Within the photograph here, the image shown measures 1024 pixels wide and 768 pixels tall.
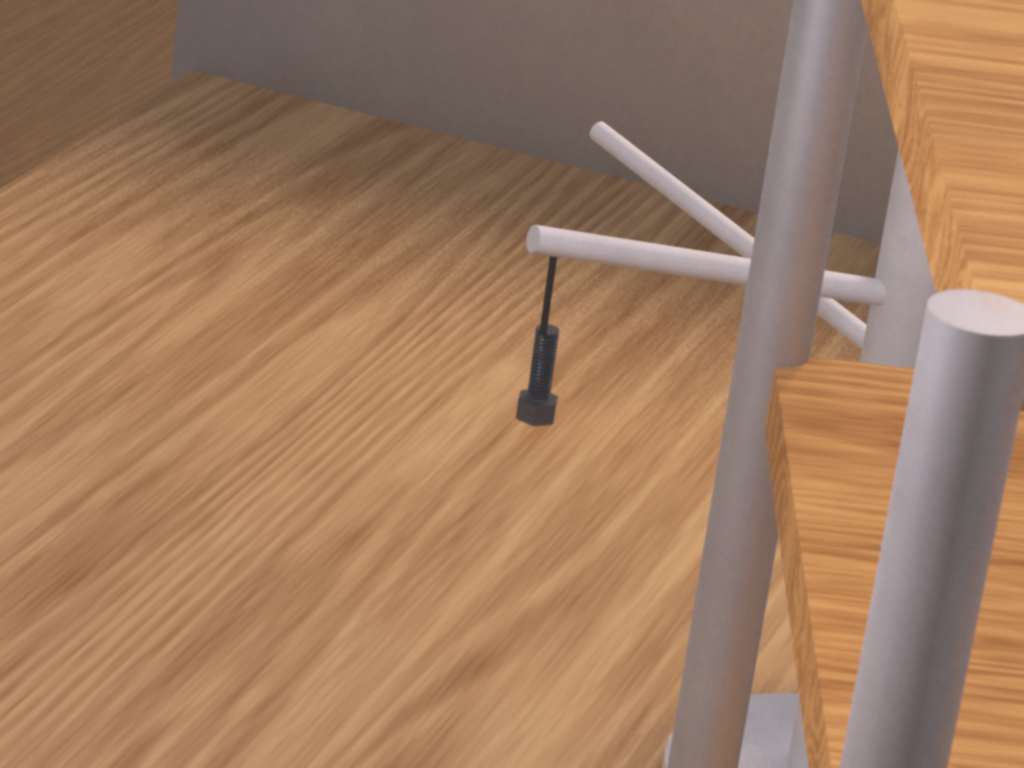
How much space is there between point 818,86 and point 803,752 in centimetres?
42.2

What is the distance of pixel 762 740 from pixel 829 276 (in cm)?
19.8

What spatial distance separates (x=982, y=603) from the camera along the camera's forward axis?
78.6 centimetres

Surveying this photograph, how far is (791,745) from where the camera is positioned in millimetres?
1236

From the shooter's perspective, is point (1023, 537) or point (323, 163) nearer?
point (1023, 537)

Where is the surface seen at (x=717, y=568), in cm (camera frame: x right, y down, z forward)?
(5.5, 4.9, 91.9)

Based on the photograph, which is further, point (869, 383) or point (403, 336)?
point (403, 336)

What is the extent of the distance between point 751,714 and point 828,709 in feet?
1.776

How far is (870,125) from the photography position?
1735 millimetres

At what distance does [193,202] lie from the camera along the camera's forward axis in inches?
66.61

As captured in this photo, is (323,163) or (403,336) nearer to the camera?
(403,336)

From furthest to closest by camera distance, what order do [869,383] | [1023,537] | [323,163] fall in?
[323,163] → [869,383] → [1023,537]

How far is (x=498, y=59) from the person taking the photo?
1.796m

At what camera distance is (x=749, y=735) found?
1256 millimetres

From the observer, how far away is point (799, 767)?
4.042 feet

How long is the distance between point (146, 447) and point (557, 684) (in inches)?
9.28

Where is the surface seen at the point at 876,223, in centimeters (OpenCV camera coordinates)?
(18.4, -8.1, 175.2)

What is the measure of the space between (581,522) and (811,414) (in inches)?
22.16

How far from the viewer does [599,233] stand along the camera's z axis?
172.1 centimetres

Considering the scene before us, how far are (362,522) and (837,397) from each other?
1.787 ft

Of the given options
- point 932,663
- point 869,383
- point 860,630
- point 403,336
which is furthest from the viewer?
point 403,336

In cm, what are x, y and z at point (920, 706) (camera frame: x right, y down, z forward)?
(7.3, 5.7, 61.6)

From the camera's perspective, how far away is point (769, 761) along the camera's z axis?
1241 millimetres
